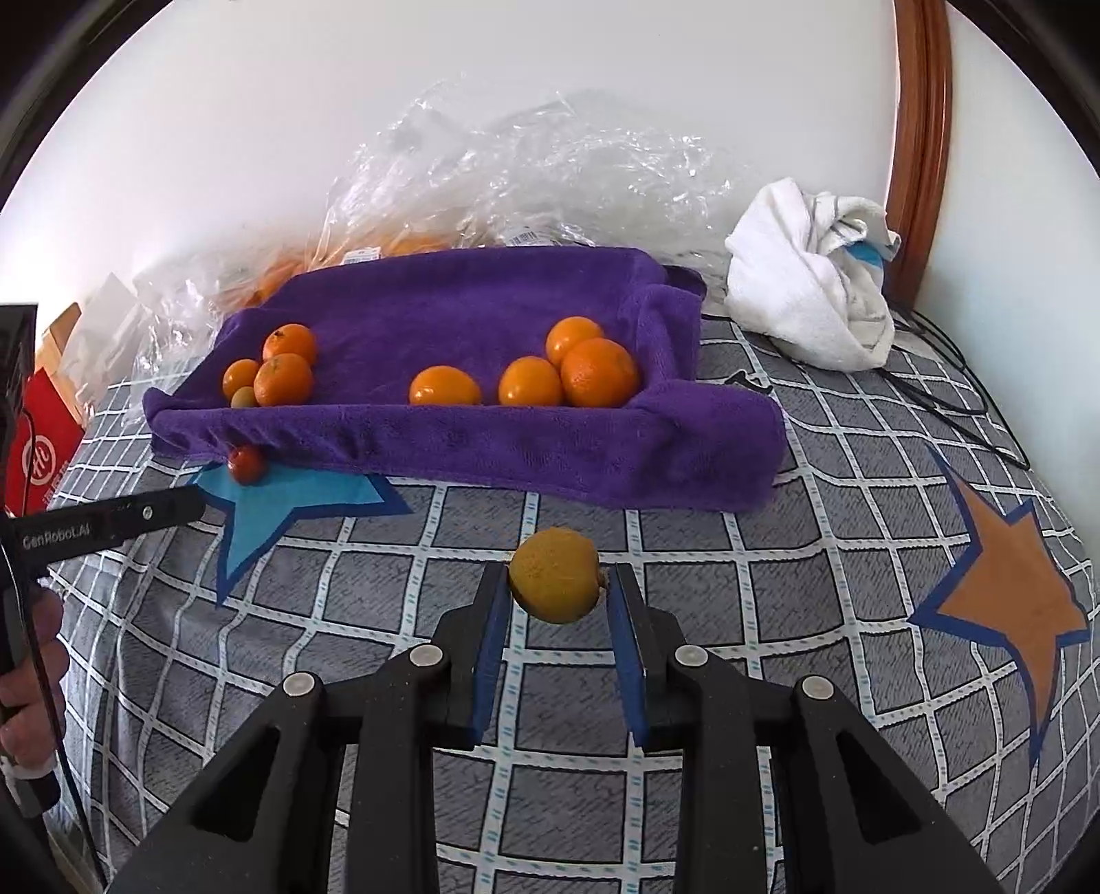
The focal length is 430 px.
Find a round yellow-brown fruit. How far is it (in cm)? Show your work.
Location: (555, 566)
Edge pixels: (554, 527), (554, 623)
Size in pixels = 623 - 527 = 96 px
Real size ≈ 2.7 cm
Distance from the camera = focal length * real size / size in pixels = 430 * 2.7 / 96 = 12.1 cm
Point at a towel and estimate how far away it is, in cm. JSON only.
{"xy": [689, 445], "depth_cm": 16.2}
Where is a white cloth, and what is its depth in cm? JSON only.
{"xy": [799, 290], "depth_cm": 21.8}
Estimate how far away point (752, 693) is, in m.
0.068
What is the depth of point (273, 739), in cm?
5.0
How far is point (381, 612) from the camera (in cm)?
15.1
